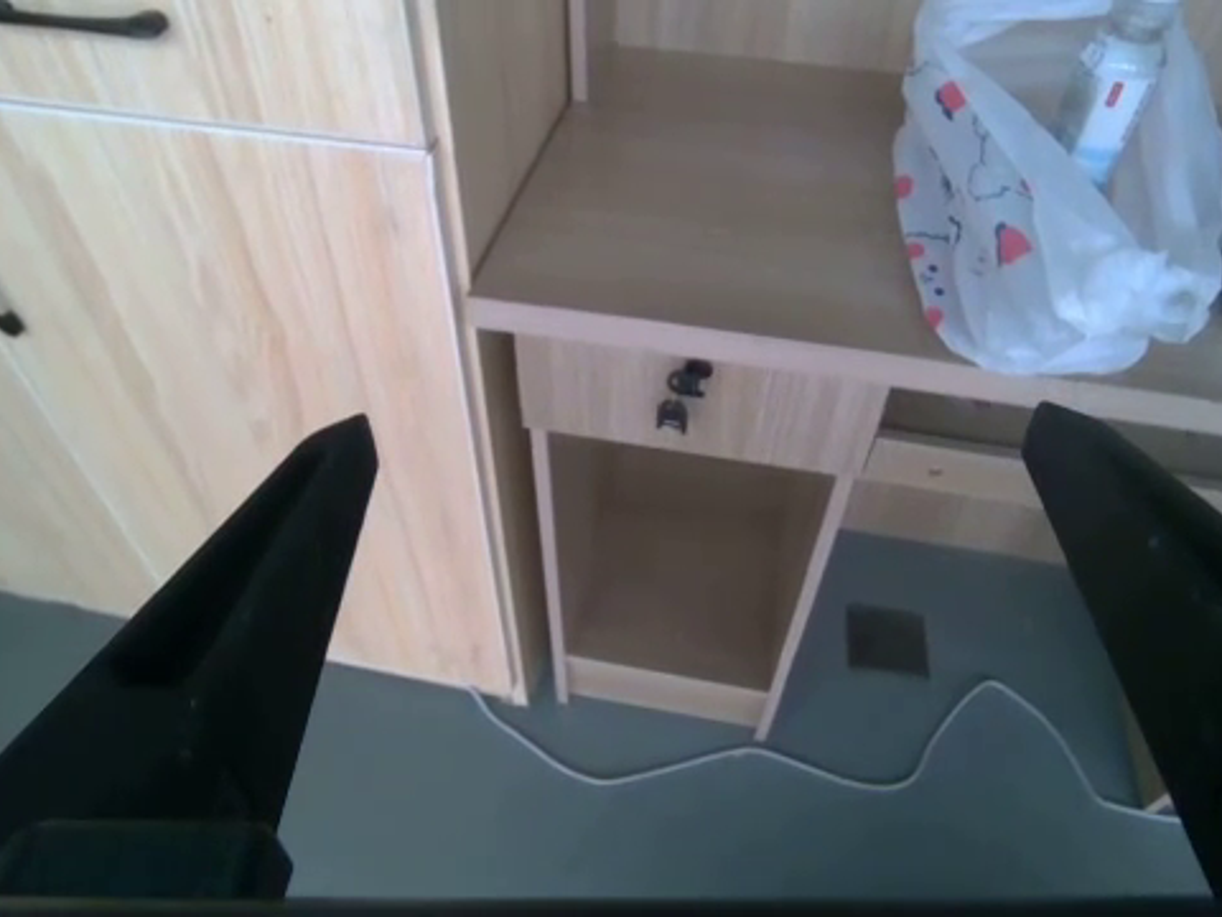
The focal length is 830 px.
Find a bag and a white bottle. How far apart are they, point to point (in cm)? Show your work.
Bag: at (1062, 276), depth ≈ 45.4 cm
White bottle: at (1123, 54), depth ≈ 52.0 cm
Difference across the image ≈ 17.3 cm
Depth difference = 52.0 − 45.4 = 6.6 cm
Distance = √(difference across the image² + depth difference²) = √(17.3² + 6.6²) = 18.5 cm
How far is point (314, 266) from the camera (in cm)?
56.8
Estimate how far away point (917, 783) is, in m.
0.987
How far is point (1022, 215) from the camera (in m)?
0.482
